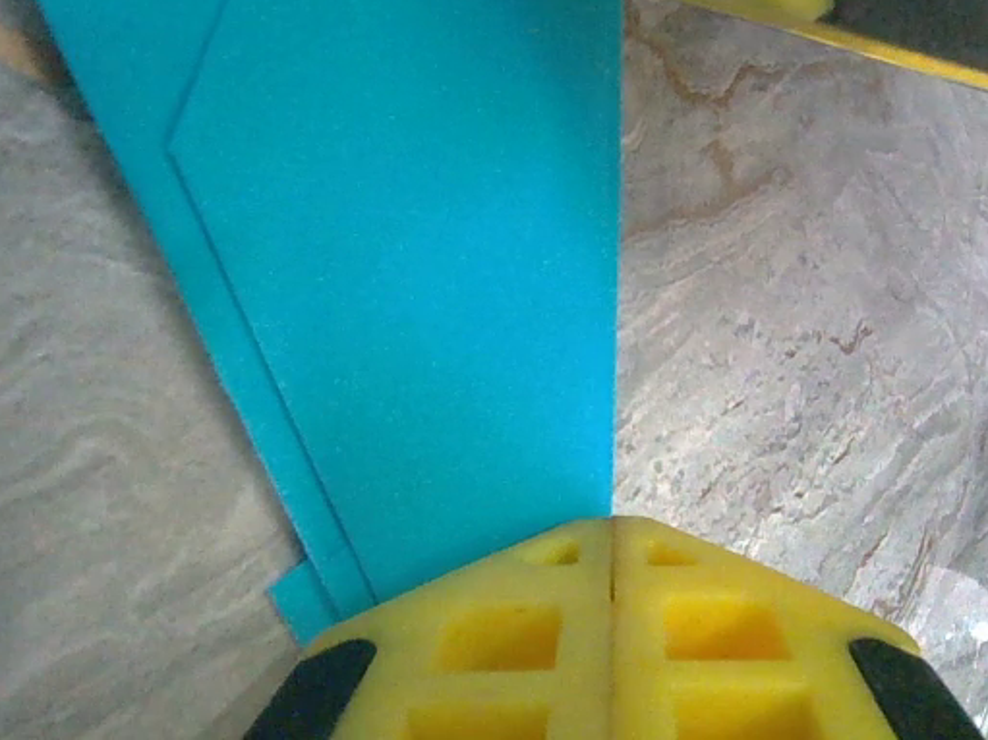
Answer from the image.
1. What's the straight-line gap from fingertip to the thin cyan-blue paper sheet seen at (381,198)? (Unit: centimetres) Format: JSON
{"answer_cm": 5.2}
